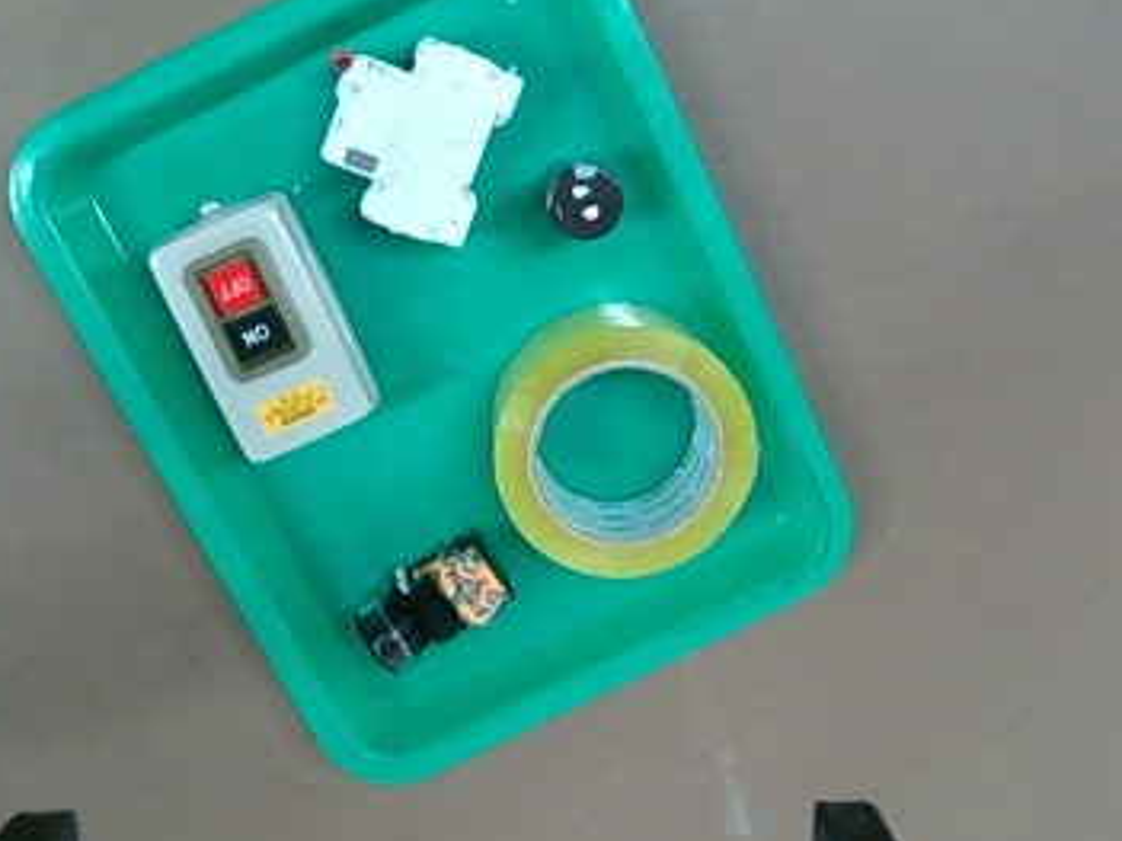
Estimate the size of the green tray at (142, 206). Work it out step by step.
Actual size ≈ 33.0 cm
Edge pixels: (272, 5), (604, 693)
Size in the image = √((604 - 272)² + (693 - 5)²) = 764 px
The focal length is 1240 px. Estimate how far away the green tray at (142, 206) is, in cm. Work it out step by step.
Depth = focal length × actual size / size in the image = 1240 × 33.0 / 764 = 53.6 cm
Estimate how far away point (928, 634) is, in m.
0.60
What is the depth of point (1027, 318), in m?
0.56
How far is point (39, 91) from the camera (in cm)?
51.0
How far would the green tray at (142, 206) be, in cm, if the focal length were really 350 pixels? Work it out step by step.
Depth = focal length × actual size / size in the image = 350 × 33.0 / 764 = 15.1 cm
